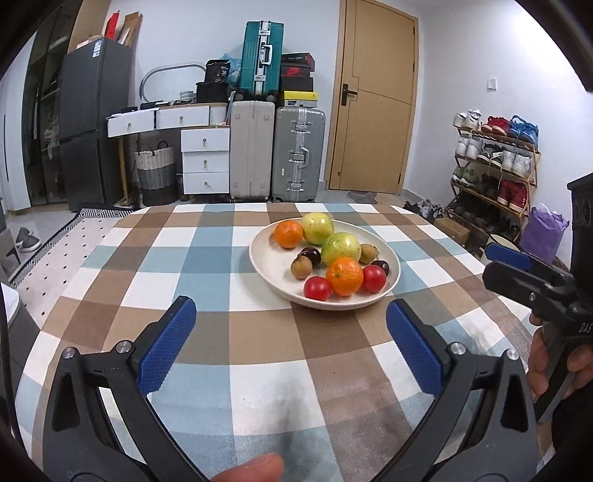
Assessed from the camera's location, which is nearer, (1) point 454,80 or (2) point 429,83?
(1) point 454,80

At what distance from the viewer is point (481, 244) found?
43.81 inches

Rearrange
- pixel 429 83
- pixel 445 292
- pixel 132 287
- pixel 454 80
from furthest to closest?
1. pixel 429 83
2. pixel 454 80
3. pixel 445 292
4. pixel 132 287

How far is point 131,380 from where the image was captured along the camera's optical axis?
4.5 cm

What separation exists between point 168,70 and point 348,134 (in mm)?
1759

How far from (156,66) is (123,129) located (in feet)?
2.476

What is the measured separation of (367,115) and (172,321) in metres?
2.286

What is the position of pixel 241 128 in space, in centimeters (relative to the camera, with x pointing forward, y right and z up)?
(137.7, -32.6, 68.7)

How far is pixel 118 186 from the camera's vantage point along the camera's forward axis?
57.41 inches

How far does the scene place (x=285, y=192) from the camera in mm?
1621

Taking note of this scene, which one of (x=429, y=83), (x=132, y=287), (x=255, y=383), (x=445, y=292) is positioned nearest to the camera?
(x=255, y=383)

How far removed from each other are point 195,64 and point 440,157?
7.602 ft

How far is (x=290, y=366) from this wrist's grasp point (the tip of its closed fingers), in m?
0.087

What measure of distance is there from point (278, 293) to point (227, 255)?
0.113m

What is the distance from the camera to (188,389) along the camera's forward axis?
134 mm

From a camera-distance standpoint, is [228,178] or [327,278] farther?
[228,178]

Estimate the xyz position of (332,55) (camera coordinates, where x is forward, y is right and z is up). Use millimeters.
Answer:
(1570, 381, 1594)

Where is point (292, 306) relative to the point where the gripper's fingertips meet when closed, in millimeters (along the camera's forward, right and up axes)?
(104, 2, -44)

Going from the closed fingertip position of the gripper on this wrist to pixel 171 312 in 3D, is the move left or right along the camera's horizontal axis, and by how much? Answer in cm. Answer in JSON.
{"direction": "left", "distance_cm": 5.3}

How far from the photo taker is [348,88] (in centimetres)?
174.3

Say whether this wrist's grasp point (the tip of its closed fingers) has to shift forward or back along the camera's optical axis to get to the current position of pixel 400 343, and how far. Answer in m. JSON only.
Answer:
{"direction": "back", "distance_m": 0.042}

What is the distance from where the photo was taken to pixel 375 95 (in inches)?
70.58

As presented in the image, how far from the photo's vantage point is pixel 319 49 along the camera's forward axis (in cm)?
153.7

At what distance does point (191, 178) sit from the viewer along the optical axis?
1.487m

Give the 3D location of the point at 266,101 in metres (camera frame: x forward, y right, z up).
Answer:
(1.355, -0.159, 0.880)

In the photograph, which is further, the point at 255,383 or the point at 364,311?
the point at 364,311

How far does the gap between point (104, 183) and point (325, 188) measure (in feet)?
6.570
